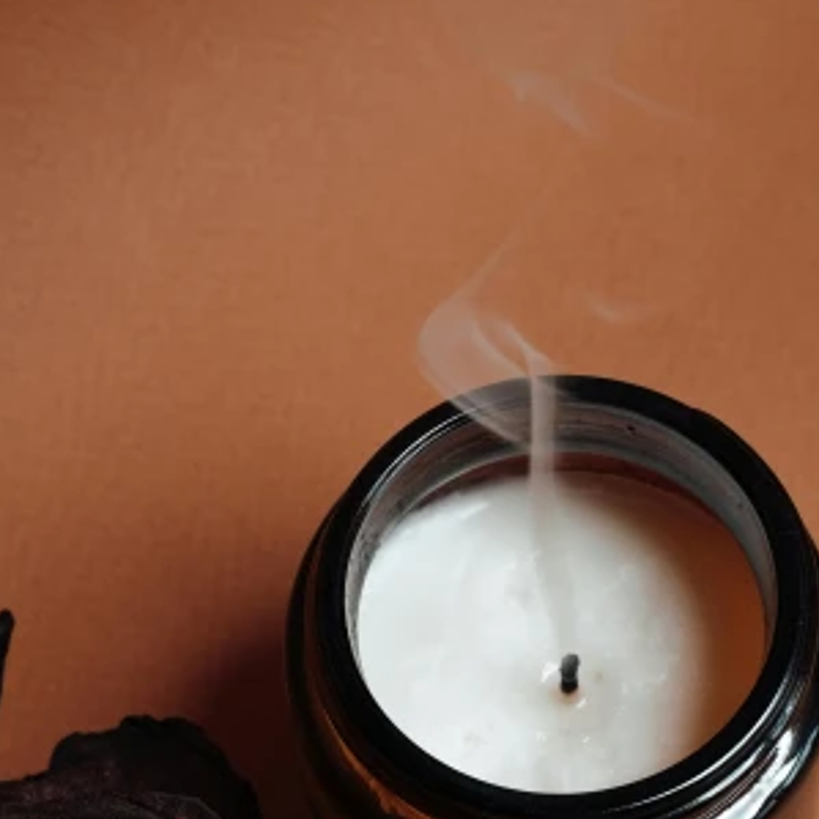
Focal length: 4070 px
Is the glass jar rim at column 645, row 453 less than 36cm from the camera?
no
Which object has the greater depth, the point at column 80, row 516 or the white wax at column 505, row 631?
the point at column 80, row 516
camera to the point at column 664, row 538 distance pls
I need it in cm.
~57.6cm
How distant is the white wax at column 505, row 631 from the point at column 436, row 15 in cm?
~17.8cm
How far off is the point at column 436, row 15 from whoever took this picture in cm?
~70.9cm
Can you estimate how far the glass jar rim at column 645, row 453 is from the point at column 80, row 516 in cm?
~12.3cm
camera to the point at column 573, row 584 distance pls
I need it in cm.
~57.3cm
